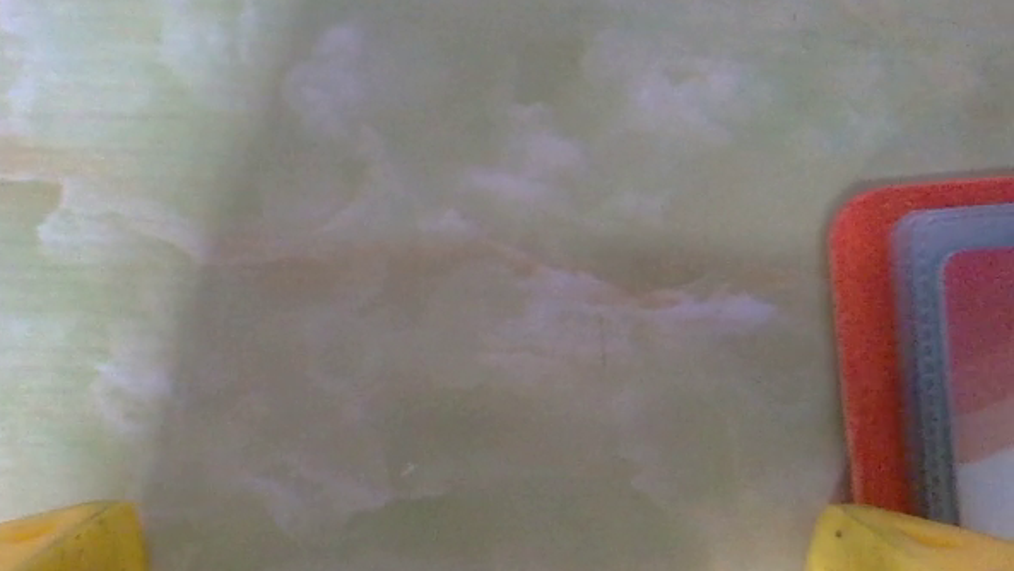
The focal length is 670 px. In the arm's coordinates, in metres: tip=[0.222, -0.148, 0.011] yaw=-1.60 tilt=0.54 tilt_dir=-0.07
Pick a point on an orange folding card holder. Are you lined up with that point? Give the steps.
Orange folding card holder: at (864, 291)
Spot straight below the gripper: (474, 496)
Gap right in the picture ≈ 0.054 m
Gap up in the picture ≈ 0.030 m
Picture right, in the arm's axes = (cos(yaw), sin(yaw)) = (cos(-1.60), sin(-1.60)) = (-0.029, -1.000)
Picture up, in the arm's axes = (-sin(yaw), cos(yaw)) = (1.000, -0.029)
Move = gap right · picture right + gap up · picture up = 0.054 · (-0.029, -1.000) + 0.030 · (1.000, -0.029) = (0.028, -0.055) m
New position = tip + move = (0.222, -0.148) + (0.028, -0.055) = (0.250, -0.203) m
Distance to move = √(0.028² + (-0.055)²) = 0.062 m
Lined up (within 0.02 m)? 0.062 ≥ 0.02, so no
